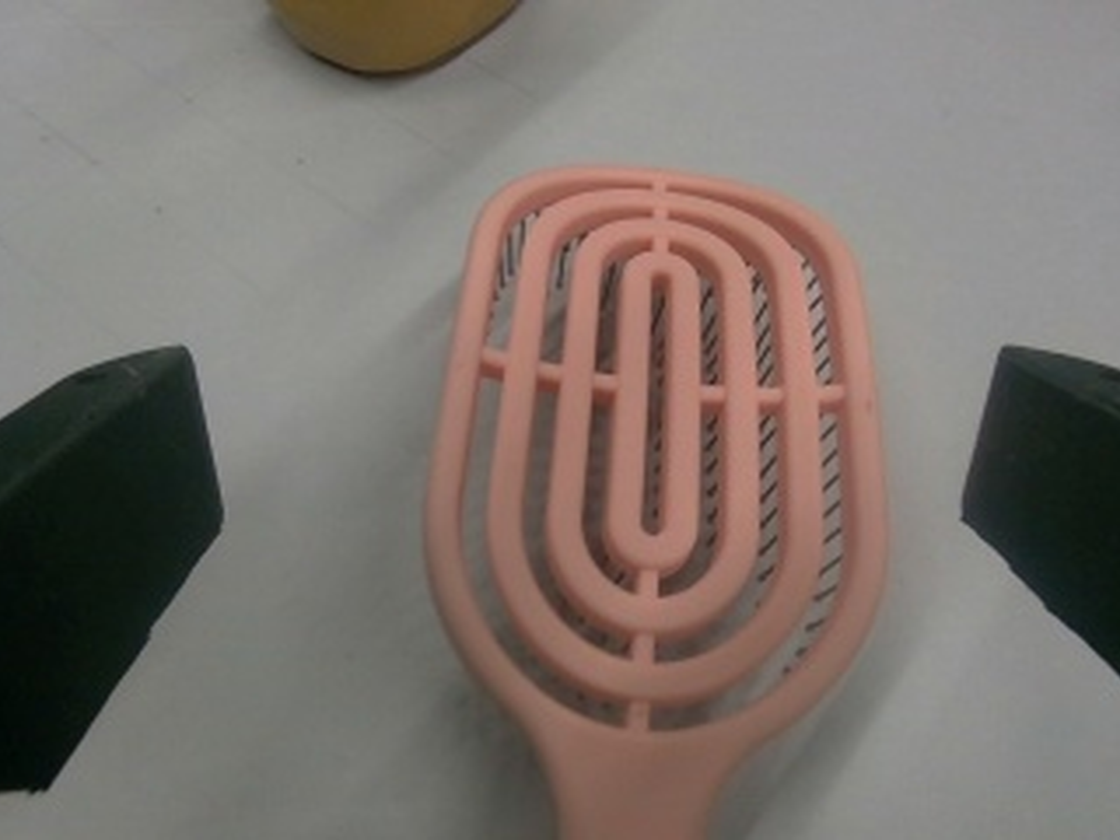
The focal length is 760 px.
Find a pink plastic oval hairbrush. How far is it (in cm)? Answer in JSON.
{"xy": [659, 516], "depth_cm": 12.5}
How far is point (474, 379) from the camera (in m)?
0.125
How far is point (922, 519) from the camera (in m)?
0.156
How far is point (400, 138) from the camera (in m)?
0.202
